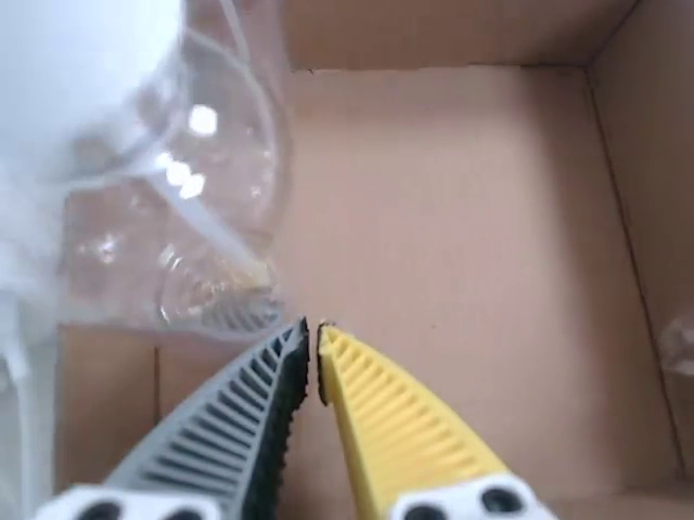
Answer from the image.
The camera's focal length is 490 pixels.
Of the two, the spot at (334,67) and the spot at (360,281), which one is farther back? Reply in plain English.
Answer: That would be the spot at (334,67).
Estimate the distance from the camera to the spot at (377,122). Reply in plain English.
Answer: It's 20.6 cm away.
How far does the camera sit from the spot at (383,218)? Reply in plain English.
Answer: Estimated at 19.3 cm.
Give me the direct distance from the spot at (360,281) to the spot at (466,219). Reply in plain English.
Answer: Just about 5.0 cm.
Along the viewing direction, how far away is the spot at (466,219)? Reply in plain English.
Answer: It's roughly 19.5 cm from the lens.
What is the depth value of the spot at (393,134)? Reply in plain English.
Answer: Roughly 20.4 cm.
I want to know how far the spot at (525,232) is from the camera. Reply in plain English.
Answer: About 19.4 cm from the camera.
